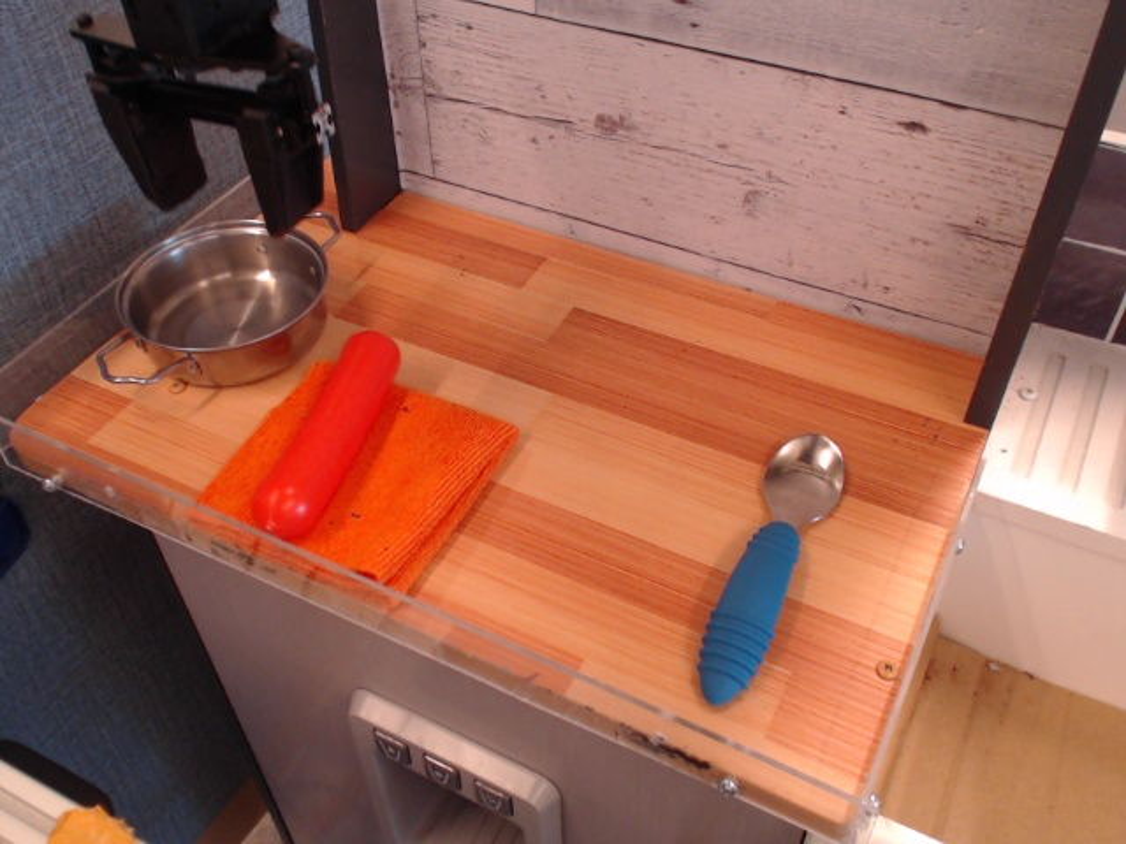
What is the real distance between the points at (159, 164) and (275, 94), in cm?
7.4
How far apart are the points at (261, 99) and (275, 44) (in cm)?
1.9
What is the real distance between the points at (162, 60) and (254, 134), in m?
0.039
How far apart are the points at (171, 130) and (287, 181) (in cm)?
6.7
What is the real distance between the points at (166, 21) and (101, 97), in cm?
5.1
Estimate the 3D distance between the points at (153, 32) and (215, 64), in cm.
2.4
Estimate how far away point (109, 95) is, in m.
0.381
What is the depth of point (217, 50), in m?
0.360
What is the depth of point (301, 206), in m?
0.395
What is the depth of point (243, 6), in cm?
36.8
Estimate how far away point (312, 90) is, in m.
0.371
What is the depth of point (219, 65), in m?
0.354
